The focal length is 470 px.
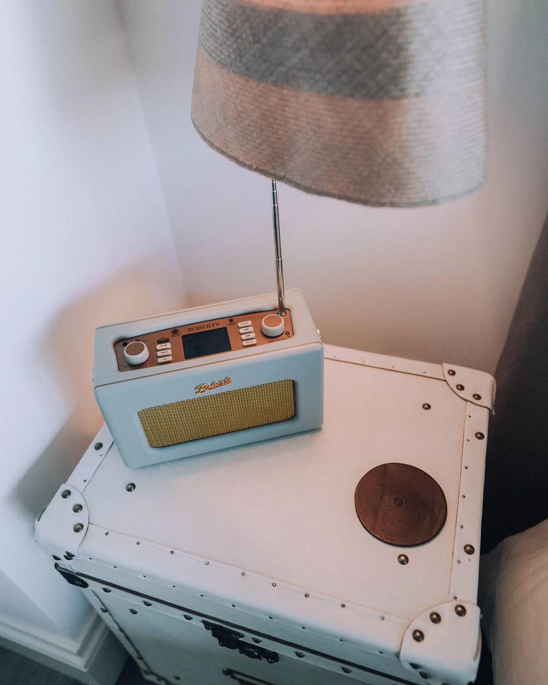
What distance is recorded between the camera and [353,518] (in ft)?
2.25

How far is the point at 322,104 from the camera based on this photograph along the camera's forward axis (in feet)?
1.22

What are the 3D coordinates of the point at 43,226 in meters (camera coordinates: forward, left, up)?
(0.72, 0.35, 0.18)

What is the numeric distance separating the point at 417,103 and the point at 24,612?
3.59 ft

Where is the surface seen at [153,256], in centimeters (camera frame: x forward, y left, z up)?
(101, 26, 19)

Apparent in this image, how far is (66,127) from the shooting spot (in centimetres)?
73

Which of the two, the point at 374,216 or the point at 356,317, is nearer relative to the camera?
the point at 374,216

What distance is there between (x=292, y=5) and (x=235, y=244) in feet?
2.23

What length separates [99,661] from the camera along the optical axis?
105 cm

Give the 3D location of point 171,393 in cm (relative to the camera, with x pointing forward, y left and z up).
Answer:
(67, 15, -7)

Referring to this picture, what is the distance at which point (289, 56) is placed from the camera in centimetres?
37

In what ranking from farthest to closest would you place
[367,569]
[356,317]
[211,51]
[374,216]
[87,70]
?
1. [356,317]
2. [374,216]
3. [87,70]
4. [367,569]
5. [211,51]

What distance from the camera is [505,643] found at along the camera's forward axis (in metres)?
0.68

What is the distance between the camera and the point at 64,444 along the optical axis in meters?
0.85

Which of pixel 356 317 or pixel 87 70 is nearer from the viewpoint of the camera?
pixel 87 70

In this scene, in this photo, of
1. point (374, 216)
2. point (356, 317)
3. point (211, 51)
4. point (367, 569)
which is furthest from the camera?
point (356, 317)

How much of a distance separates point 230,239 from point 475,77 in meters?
0.70

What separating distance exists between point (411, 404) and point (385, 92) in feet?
1.89

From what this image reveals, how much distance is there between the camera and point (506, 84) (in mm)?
695

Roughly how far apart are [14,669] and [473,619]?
1.11 m

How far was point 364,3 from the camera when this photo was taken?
335 mm

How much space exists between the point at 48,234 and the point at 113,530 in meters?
0.46

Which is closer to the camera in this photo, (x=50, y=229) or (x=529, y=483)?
(x=50, y=229)
